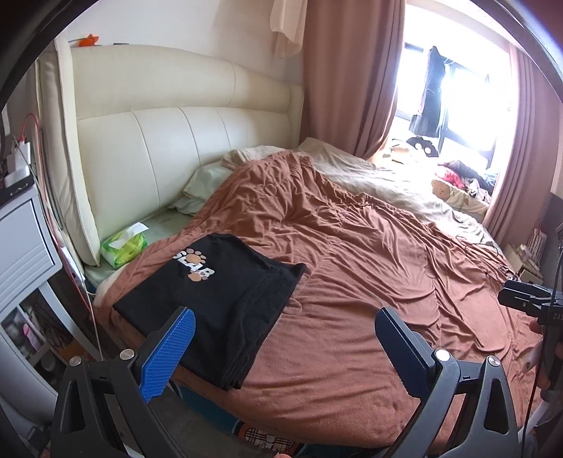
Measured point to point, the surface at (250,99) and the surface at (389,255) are 100 cm apart.
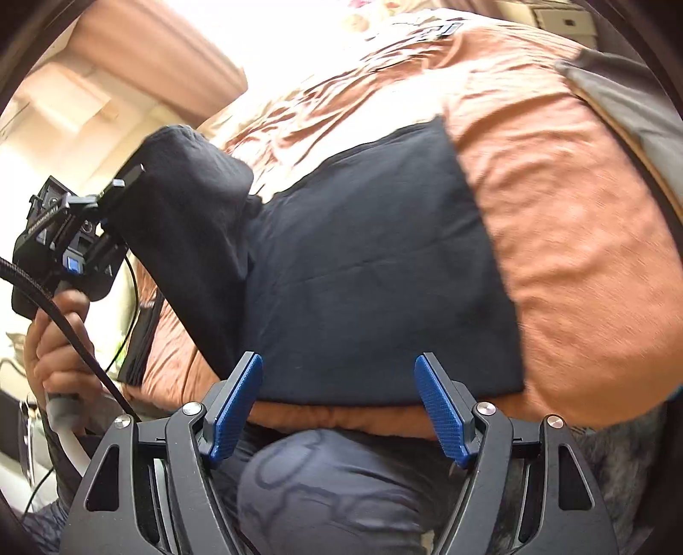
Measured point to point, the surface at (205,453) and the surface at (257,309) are 26 cm apart.
